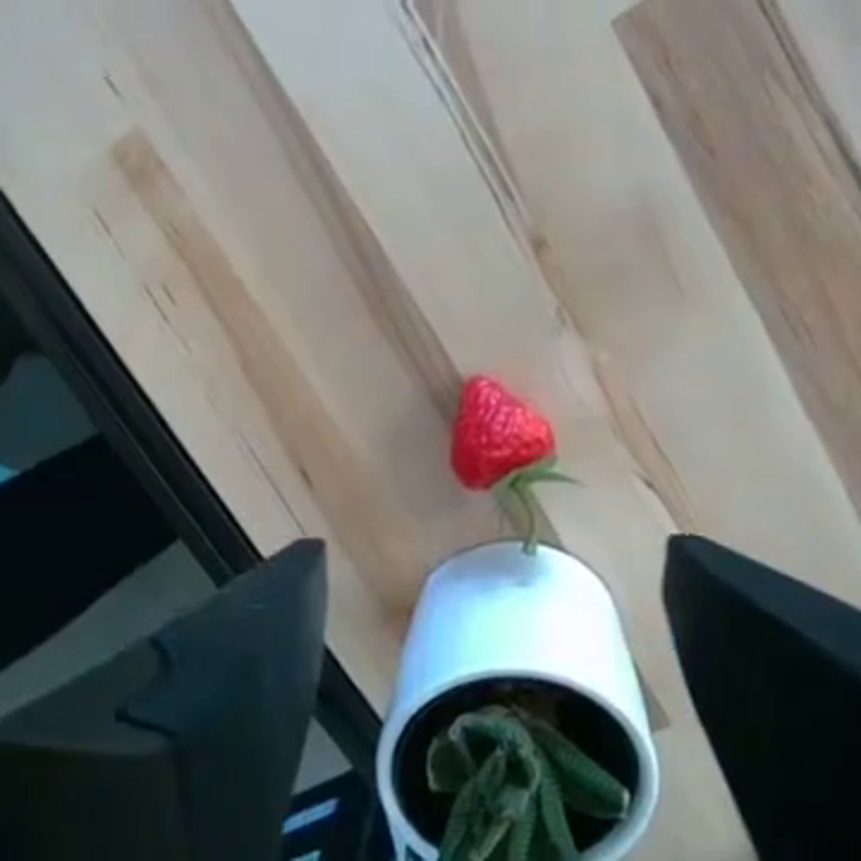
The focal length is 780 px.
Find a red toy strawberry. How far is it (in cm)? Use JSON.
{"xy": [503, 434], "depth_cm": 22.7}
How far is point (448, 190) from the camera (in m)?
0.232
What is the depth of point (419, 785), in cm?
21.4
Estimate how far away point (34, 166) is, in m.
0.242
